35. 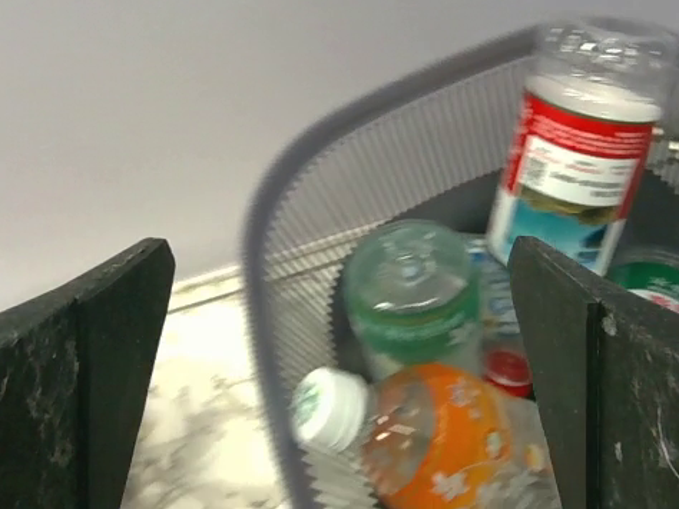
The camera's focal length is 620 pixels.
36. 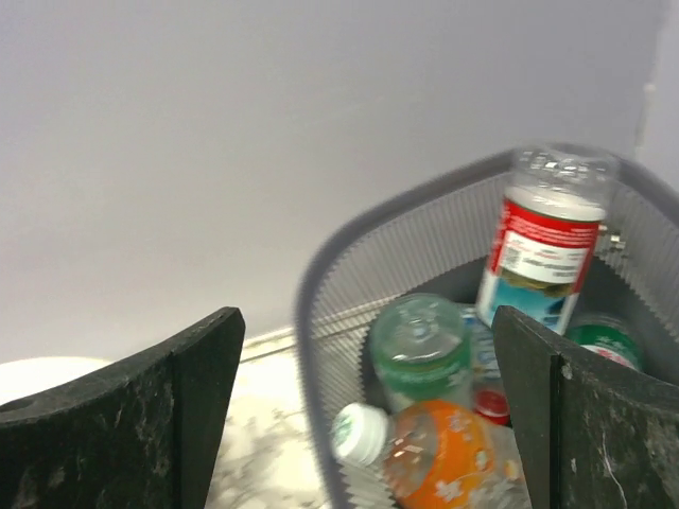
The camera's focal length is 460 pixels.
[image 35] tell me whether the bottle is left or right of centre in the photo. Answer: Right.
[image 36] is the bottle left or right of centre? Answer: Right.
